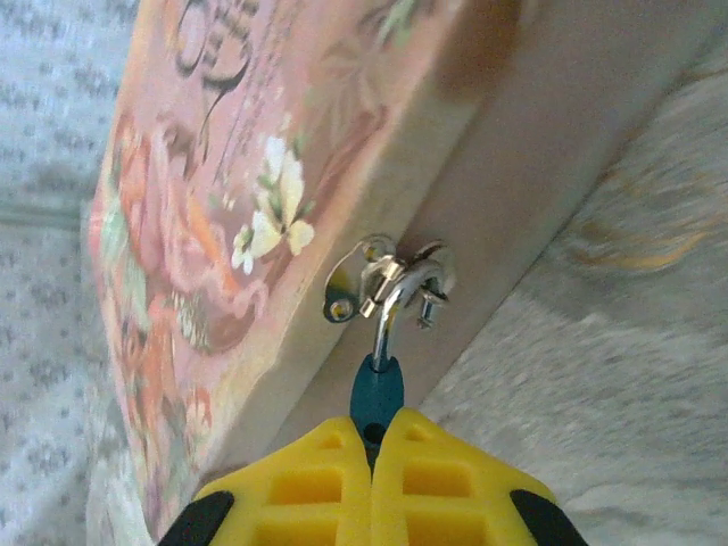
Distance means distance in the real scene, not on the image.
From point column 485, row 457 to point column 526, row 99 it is 7.2 cm.
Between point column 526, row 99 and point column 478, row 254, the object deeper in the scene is point column 478, row 254.
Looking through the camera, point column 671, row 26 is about 10.4 cm away.
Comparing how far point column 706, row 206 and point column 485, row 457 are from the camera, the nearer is point column 485, row 457.
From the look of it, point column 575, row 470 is 13.2 cm from the camera.
